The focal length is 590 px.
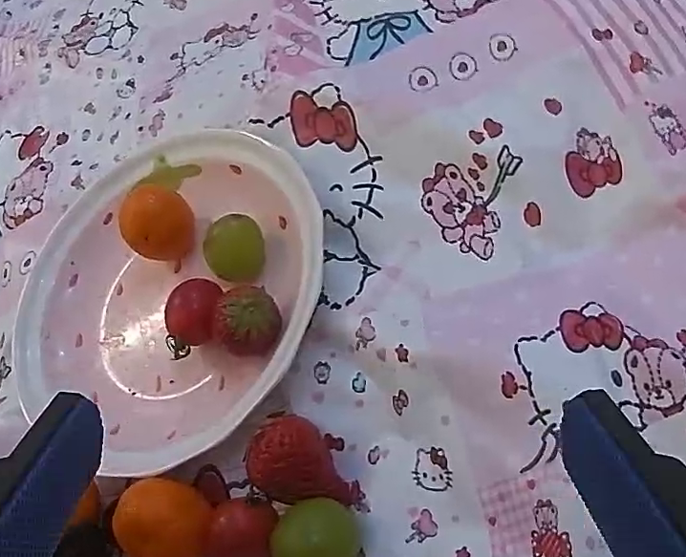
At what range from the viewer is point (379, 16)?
1.062 feet

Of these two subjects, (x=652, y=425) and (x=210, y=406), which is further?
(x=210, y=406)

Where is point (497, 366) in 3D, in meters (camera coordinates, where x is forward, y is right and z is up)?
(0.206, 0.055, -0.032)

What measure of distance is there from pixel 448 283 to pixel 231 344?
97mm

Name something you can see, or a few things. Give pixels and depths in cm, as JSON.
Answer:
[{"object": "pink Hello Kitty bedsheet", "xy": [641, 74], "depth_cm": 23.1}, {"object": "plate", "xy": [49, 333], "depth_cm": 31.9}]

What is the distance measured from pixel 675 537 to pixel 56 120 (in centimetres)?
48.3

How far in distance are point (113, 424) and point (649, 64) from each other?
1.037 feet

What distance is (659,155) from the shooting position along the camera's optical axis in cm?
21.7

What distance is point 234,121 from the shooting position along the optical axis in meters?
0.337

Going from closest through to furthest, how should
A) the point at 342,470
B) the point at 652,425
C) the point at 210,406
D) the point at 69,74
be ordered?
1. the point at 652,425
2. the point at 342,470
3. the point at 210,406
4. the point at 69,74

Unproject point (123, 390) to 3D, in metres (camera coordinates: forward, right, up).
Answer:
(0.298, -0.117, -0.061)

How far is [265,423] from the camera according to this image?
228 millimetres

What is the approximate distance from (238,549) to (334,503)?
0.044m

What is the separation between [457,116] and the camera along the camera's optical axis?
26.9 centimetres

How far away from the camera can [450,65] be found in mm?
284

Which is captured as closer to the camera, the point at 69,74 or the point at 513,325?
the point at 513,325

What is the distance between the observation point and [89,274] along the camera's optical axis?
34.0 centimetres

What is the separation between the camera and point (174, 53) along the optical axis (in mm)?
407
